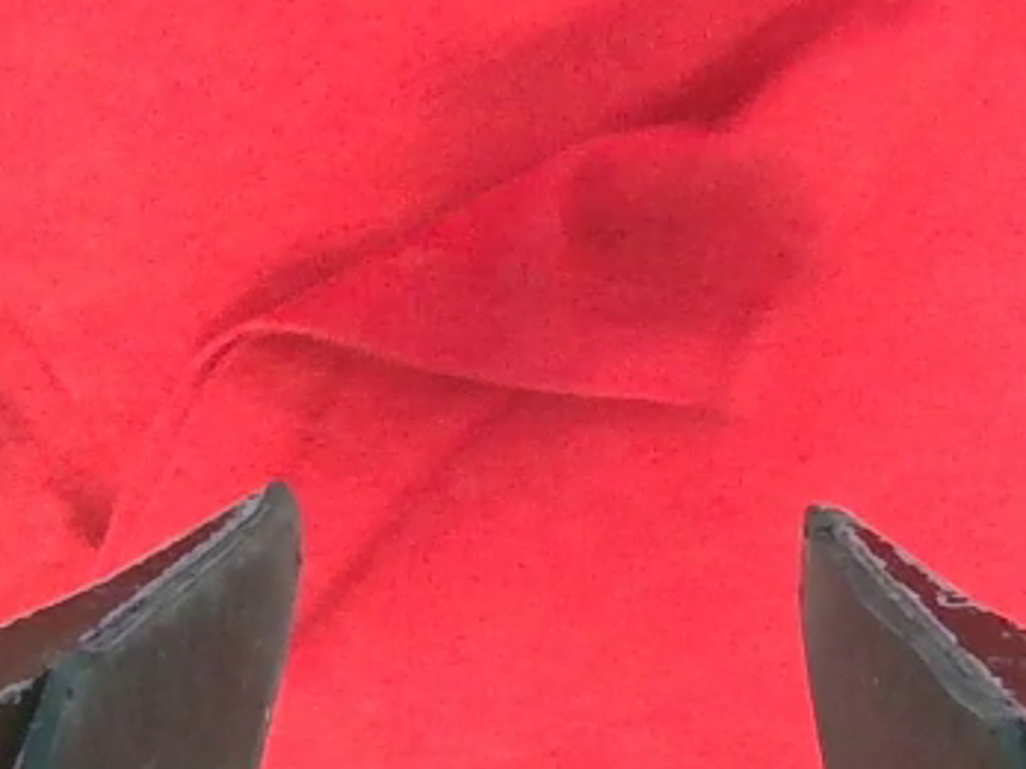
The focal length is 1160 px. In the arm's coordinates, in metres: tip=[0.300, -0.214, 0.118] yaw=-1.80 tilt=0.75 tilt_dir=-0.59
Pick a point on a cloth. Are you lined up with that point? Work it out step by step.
Cloth: pixel (628, 28)
Spot straight below the gripper: (418, 384)
Offset right in the picture ≈ 0.043 m
Offset up in the picture ≈ 0.074 m
Picture right, in the arm's axes = (cos(yaw), sin(yaw)) = (cos(-1.80), sin(-1.80)) = (-0.227, -0.974)
Picture up, in the arm's axes = (-sin(yaw), cos(yaw)) = (0.974, -0.227)
Move = offset right * picture right + offset up * picture up = 0.043 * (-0.227, -0.974) + 0.074 * (0.974, -0.227) = (0.062, -0.059) m
Goal = tip + move = (0.300, -0.214) + (0.062, -0.059) = (0.362, -0.273) m
Distance to move = sqrt(0.062^2 + (-0.059)^2) = 0.086 m
Lined up (within 0.02 m)? 0.086 >= 0.02, so no
